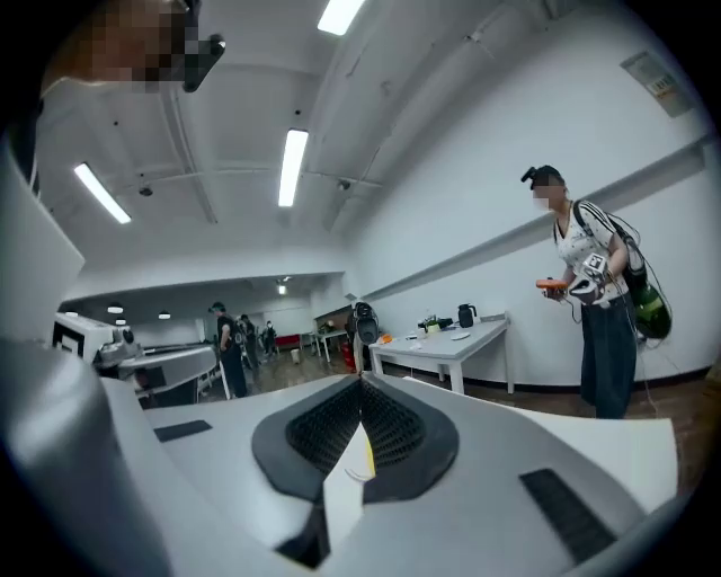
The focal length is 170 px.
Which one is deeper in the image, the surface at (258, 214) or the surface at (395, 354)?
the surface at (258, 214)
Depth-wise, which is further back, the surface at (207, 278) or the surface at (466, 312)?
the surface at (207, 278)
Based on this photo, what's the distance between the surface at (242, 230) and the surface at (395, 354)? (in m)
3.54 metres
